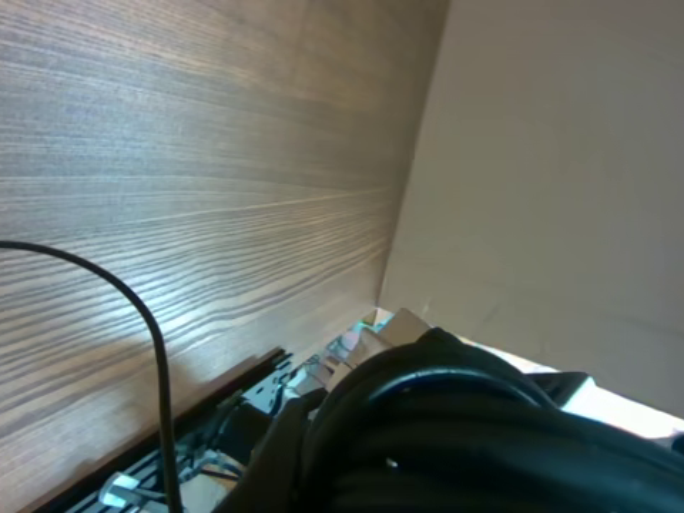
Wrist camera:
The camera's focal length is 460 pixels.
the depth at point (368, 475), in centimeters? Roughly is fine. 6 cm.
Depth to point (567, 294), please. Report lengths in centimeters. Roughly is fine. 85 cm.
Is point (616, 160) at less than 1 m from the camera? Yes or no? Yes.
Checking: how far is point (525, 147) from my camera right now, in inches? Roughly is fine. 33 in.
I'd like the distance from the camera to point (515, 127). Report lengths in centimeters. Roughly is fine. 83 cm.
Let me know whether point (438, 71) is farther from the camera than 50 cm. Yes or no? Yes.
